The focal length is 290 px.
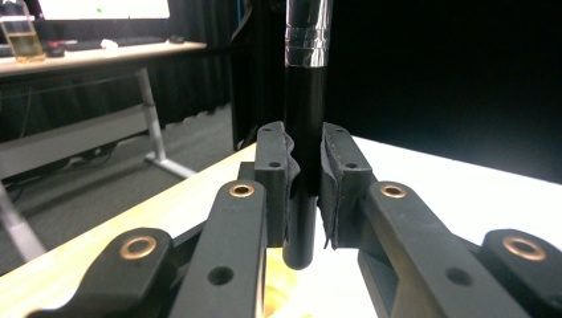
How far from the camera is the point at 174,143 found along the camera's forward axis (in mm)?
2082

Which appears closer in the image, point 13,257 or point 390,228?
point 390,228

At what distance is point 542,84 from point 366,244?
2.081 ft

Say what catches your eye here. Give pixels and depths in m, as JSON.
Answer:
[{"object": "silver collar", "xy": [306, 33], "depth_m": 0.089}]

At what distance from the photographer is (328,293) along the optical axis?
266 millimetres

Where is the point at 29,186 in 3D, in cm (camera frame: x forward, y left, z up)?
(159.5, 140.5, -15.1)

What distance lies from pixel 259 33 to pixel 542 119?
0.880m

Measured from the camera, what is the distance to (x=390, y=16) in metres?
0.650

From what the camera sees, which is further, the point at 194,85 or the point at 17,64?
the point at 194,85

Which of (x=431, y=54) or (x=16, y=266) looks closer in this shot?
(x=431, y=54)

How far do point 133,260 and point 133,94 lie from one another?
1.941 m

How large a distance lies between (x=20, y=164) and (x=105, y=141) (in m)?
0.370

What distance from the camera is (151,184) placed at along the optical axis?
5.277ft

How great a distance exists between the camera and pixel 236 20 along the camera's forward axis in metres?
2.475

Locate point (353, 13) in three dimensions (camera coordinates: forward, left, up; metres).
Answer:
(0.709, -0.178, 0.360)

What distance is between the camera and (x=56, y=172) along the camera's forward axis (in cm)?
172.5

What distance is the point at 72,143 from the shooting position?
1.418 meters

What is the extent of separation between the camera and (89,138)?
1476 mm
